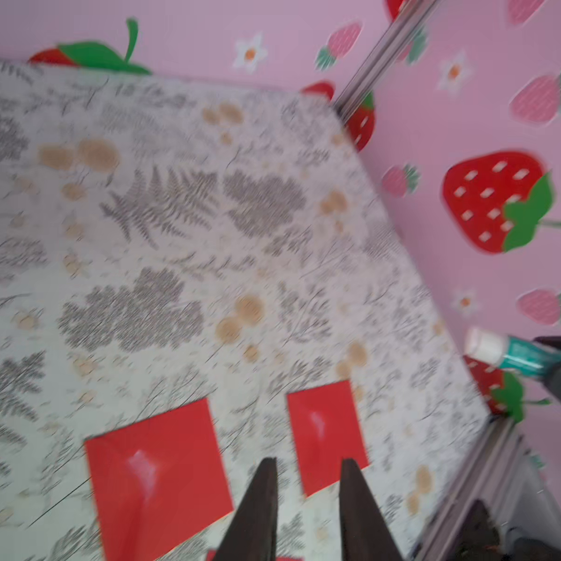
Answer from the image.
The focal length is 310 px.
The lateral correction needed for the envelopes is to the left.
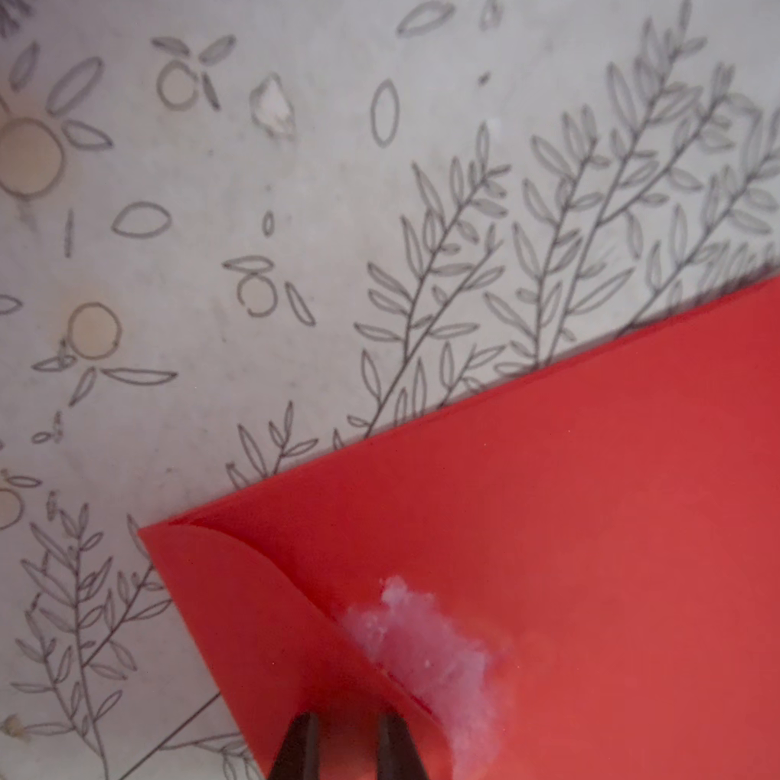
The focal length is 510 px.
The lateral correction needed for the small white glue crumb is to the left.
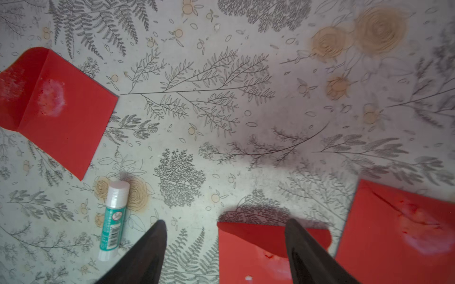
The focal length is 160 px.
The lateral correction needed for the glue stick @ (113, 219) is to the left.
